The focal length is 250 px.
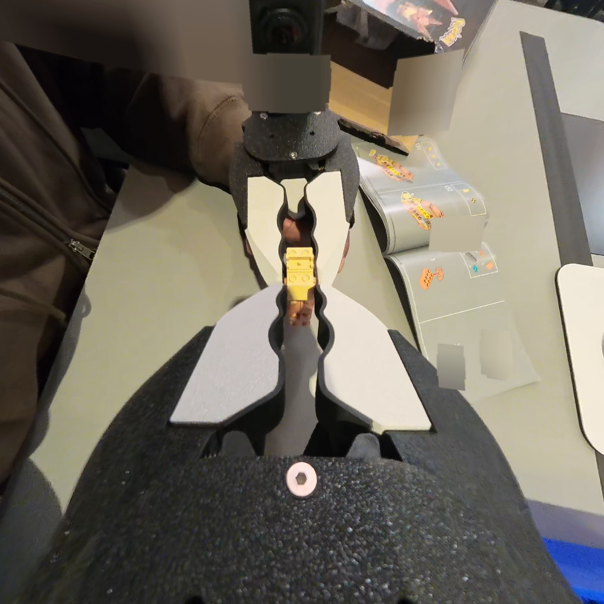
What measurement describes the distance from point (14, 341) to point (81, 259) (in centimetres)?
10.5

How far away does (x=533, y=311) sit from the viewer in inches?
12.35

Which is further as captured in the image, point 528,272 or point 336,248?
point 528,272

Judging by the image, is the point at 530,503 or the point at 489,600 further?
the point at 530,503

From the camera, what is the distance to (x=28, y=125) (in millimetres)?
207

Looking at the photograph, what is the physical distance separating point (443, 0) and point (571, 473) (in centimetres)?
59.2

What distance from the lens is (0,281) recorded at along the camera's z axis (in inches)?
7.33

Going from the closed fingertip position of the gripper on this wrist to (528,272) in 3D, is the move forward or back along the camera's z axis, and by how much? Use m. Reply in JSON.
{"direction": "forward", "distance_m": 0.183}

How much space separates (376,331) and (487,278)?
0.281 metres

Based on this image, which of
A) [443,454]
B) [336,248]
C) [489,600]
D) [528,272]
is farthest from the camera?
[528,272]

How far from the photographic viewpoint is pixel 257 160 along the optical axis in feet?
0.612

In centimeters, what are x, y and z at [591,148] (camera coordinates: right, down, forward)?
(45.8, -24.3, 40.1)

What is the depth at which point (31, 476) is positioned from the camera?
0.718 feet

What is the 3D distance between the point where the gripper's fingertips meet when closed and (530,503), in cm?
33.2

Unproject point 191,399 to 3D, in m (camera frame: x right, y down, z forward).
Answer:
(-0.030, 0.026, 0.069)

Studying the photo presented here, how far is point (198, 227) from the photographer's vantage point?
297mm

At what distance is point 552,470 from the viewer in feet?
0.872

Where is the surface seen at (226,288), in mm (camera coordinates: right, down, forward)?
(-84, -15, 281)

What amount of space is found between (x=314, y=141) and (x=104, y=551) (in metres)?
0.218

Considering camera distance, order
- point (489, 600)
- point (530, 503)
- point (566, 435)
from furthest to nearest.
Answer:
point (566, 435), point (530, 503), point (489, 600)

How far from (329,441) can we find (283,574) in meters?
0.235

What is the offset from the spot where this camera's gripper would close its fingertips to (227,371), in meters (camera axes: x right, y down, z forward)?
(-0.022, 0.030, -0.068)

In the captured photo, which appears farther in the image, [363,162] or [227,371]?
[363,162]

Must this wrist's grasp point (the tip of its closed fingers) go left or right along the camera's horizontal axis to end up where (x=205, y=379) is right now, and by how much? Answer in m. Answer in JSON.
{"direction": "left", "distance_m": 0.028}

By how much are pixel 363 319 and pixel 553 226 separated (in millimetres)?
426

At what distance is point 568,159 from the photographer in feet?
1.277

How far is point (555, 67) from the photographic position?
1.461 ft
